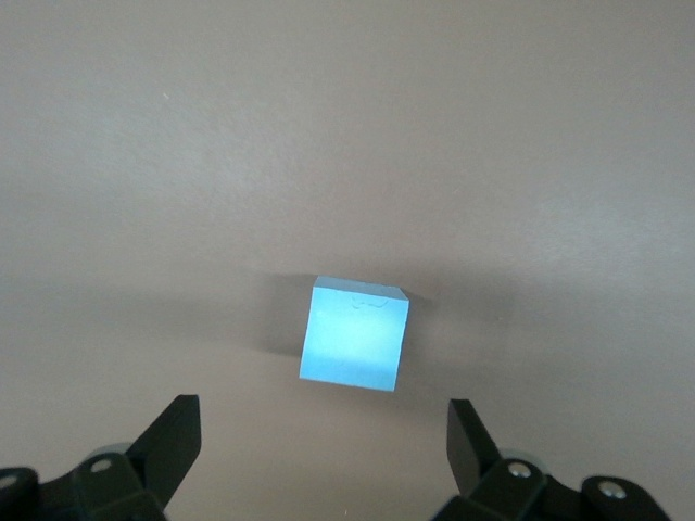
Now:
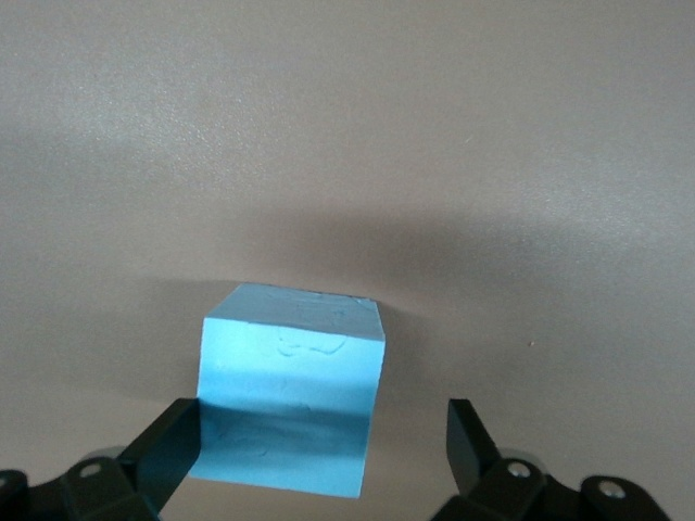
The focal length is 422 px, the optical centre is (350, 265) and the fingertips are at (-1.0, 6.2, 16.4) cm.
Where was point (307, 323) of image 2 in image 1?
[367, 291]
